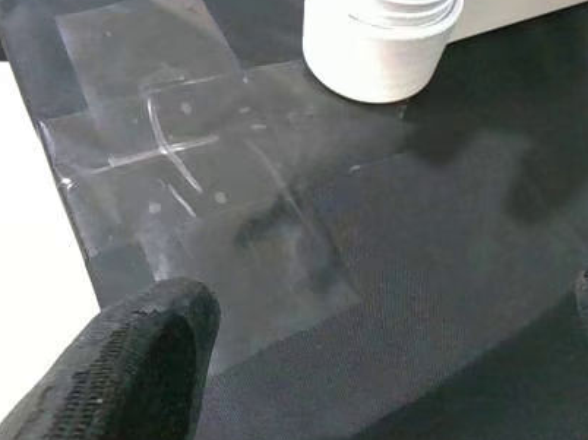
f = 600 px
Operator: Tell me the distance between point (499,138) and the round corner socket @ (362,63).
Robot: 5.8 centimeters
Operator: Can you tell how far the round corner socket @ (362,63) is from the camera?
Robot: 19.0 centimeters
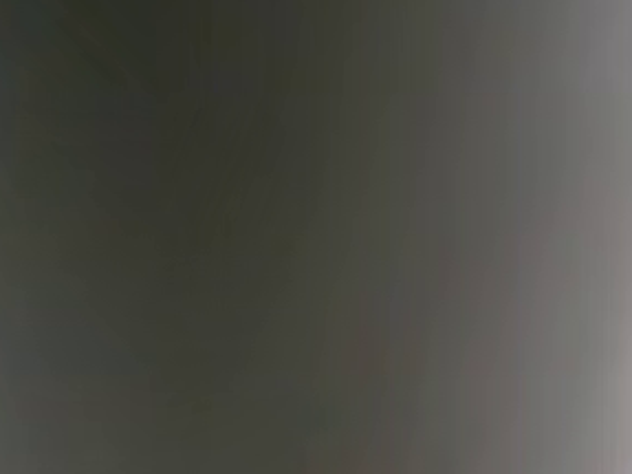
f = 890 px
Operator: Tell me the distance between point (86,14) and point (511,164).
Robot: 3.4 centimeters
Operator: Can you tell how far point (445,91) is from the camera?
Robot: 6.6 centimeters
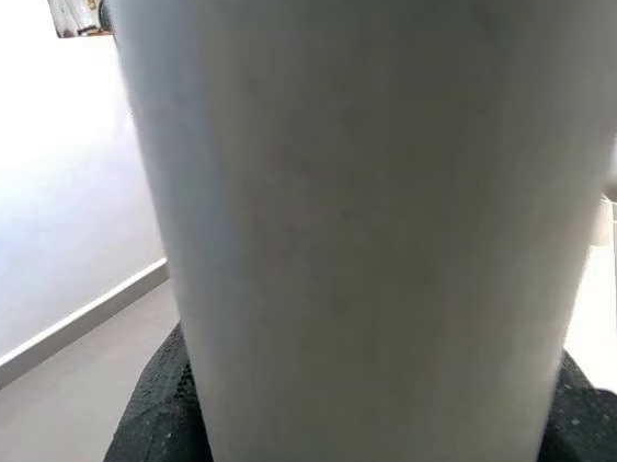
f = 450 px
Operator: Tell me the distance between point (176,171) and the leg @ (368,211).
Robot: 2.2 centimeters
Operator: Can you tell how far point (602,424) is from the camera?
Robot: 6.1 centimeters
